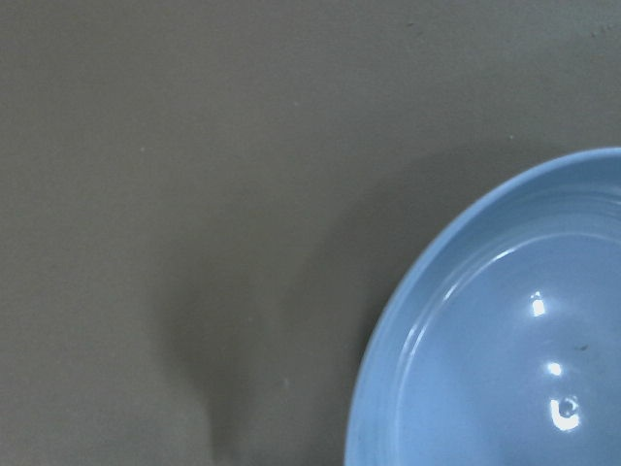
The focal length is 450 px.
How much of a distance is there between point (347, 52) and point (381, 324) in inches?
3.70

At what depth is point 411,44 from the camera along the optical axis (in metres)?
0.16

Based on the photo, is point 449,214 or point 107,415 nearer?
point 107,415

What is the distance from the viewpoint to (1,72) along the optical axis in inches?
5.27

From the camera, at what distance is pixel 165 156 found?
14.6cm

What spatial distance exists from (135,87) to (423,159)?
10.1 cm

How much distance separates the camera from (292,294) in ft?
0.52

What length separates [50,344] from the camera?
0.465 ft

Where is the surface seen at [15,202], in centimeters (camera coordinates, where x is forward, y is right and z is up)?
(13.7, -9.0, 1.0)

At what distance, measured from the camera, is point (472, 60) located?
16.7cm

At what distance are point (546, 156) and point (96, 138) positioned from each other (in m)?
0.16

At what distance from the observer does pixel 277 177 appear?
154mm

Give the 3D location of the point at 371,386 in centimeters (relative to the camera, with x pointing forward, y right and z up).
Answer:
(15.1, 2.0, -5.0)

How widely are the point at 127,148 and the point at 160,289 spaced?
0.05 meters

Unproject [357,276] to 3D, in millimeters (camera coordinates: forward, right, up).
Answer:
(163, 17, -15)

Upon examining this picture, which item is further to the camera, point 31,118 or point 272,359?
point 272,359

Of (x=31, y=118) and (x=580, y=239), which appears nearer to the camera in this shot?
(x=31, y=118)

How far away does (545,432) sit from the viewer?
16.6 cm

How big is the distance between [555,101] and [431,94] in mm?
53

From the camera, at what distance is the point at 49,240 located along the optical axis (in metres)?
0.14

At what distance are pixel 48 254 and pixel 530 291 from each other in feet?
0.54
